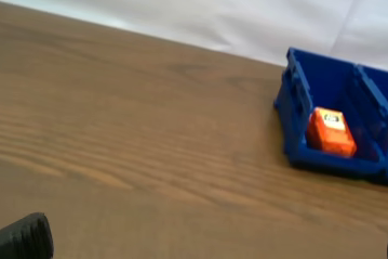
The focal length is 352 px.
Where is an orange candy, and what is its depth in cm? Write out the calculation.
Position in the image: (332, 130)
Edges: (308, 126), (352, 137)
Apparent size = √((352 - 308)² + (137 - 126)²) = 45 px
Actual size ≈ 4.9 cm
Distance = focal length × actual size / apparent size = 352 × 4.9 / 45 = 38.3 cm
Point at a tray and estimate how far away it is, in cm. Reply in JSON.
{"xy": [291, 100], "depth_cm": 42.5}
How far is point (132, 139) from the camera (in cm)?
37.7
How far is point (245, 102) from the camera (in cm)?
49.6
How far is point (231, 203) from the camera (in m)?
0.333
